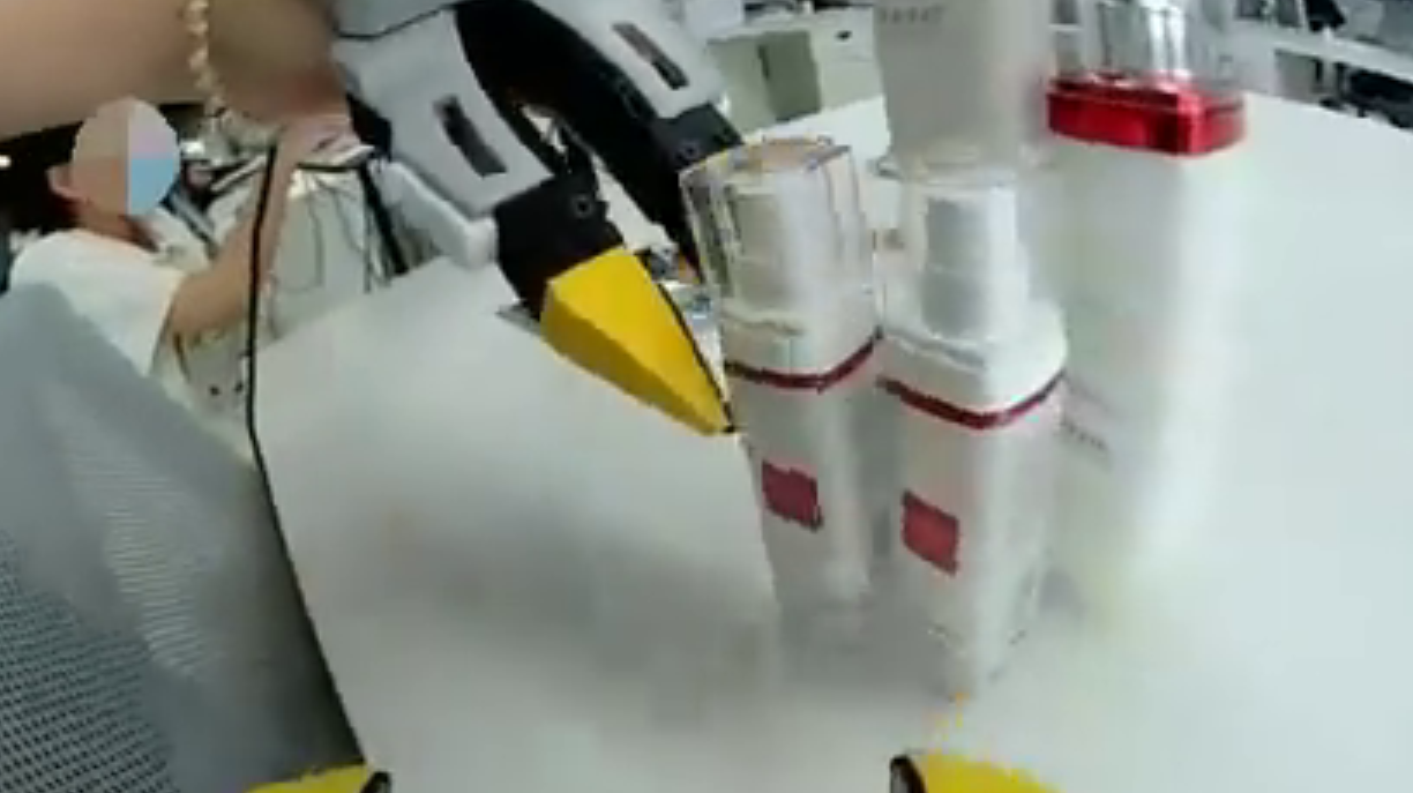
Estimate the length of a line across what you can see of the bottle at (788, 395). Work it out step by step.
Real span ≈ 2.9 cm
Endpoints: (731, 408), (873, 377)
Apparent span = √((873 − 731)² + (408 − 377)²) = 145 px
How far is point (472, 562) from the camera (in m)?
0.255
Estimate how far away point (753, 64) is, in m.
3.466
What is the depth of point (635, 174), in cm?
18.5
